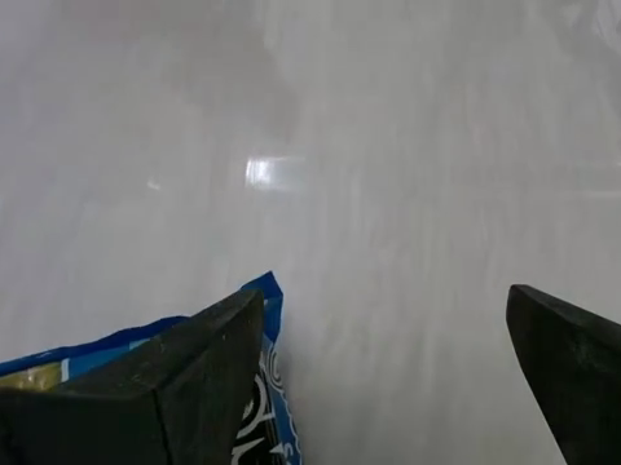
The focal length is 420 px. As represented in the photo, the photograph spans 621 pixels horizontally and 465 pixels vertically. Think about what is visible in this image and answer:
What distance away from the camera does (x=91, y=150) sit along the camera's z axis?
0.175 metres

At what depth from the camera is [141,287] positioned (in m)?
0.150

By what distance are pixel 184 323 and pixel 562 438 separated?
79mm

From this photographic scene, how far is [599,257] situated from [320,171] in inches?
4.40

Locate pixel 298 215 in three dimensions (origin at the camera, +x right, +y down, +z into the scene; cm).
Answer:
(-0.4, -0.7, 16.0)

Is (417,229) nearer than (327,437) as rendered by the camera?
No

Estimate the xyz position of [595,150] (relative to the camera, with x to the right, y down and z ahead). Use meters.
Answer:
(0.121, -0.035, 0.167)

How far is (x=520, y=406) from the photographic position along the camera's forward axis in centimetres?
12.8

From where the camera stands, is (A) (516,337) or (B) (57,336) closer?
(A) (516,337)

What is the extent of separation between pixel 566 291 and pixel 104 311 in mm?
161

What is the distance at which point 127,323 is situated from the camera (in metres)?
0.145

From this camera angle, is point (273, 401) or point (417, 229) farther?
point (417, 229)

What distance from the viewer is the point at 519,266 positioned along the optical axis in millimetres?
147

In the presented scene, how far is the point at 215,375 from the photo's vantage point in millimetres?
78

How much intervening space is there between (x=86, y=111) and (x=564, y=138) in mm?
203

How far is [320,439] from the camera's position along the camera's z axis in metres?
0.127

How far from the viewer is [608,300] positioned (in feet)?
0.460

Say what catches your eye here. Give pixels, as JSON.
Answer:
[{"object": "blue-and-yellow packet", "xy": [93, 359]}]
